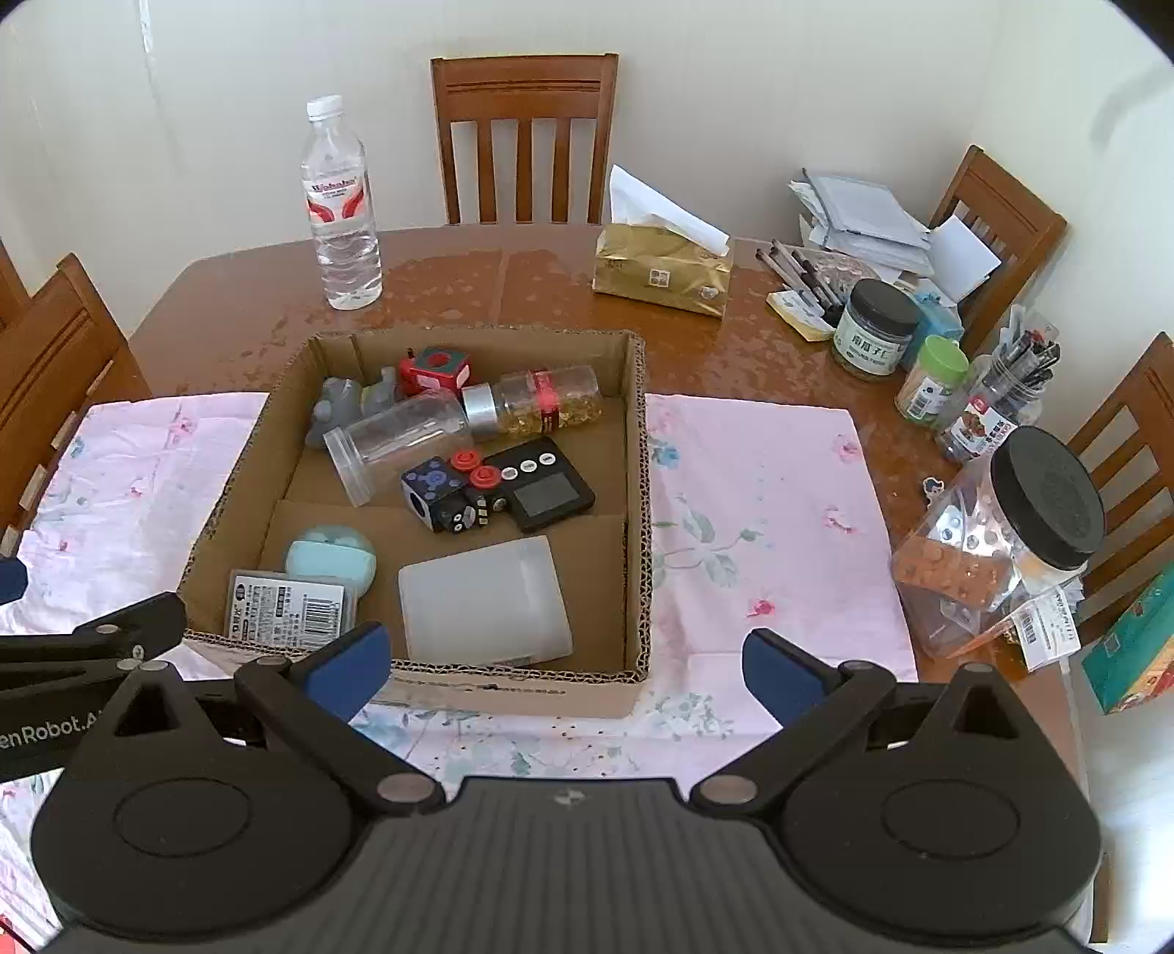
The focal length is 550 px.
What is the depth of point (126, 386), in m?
0.442
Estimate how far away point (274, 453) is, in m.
0.332
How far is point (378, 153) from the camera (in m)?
1.022
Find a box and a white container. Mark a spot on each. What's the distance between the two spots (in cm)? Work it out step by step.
Box: at (646, 263), depth ≈ 46.9 cm
White container: at (491, 604), depth ≈ 26.6 cm
Gap across the image ≈ 29.3 cm
Depth gap = 46.9 - 26.6 = 20.3 cm
Distance = sqrt(gap across the image^2 + depth gap^2) = sqrt(29.3^2 + 20.3^2) = 35.6 cm
